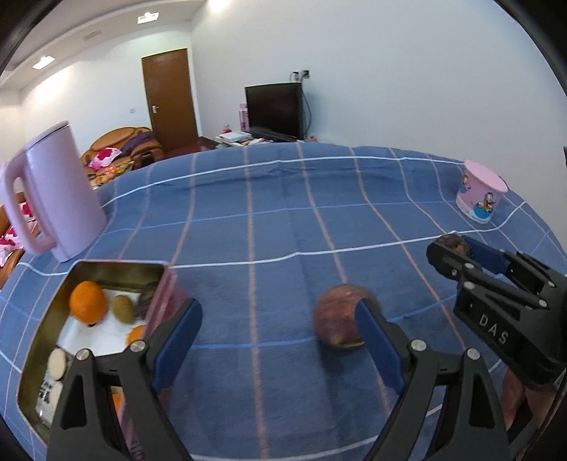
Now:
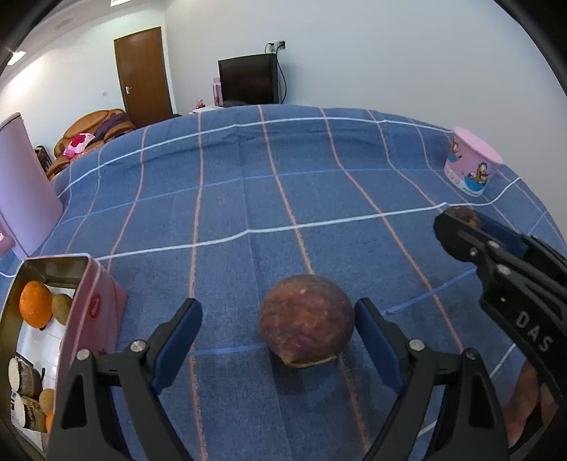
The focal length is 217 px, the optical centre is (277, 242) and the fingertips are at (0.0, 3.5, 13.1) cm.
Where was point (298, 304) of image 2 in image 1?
[346, 301]
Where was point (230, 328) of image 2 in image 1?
[286, 326]
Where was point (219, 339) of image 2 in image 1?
[278, 334]
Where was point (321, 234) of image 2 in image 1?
[354, 257]
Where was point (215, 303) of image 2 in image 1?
[273, 307]
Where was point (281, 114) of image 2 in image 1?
[316, 152]
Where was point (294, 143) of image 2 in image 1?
[329, 180]
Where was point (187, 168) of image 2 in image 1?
[237, 196]
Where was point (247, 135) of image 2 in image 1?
[289, 170]
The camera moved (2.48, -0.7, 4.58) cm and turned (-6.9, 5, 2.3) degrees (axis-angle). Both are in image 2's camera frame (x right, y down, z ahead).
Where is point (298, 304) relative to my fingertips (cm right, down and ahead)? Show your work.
Same point in image 1: (346, 301)
Lens distortion: too large to triangulate
Depth ≈ 9.5 cm
Right of the camera = (x - centre x) × depth / focal length = (298 - 277) × 9.5 / 217 = 0.9 cm
Down from the camera = (y - centre y) × depth / focal length = (304 - 242) × 9.5 / 217 = 2.7 cm
Offset = (right, down, depth) - fingertips = (0.9, 2.7, 9.5) - (0.0, 3.5, 13.1) = (0.9, -0.8, -3.6) cm
Between the fingers? maybe
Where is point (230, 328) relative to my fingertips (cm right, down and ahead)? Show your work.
Same point in image 1: (286, 326)
Lens distortion: too large to triangulate
Depth ≈ 12.7 cm
Right of the camera ≈ -3.0 cm
Down from the camera ≈ 5.4 cm
Offset = (right, down, depth) - fingertips = (-3.0, 5.4, 12.7) - (0.0, 3.5, 13.1) = (-3.0, 1.9, -0.4) cm
Between the fingers? maybe
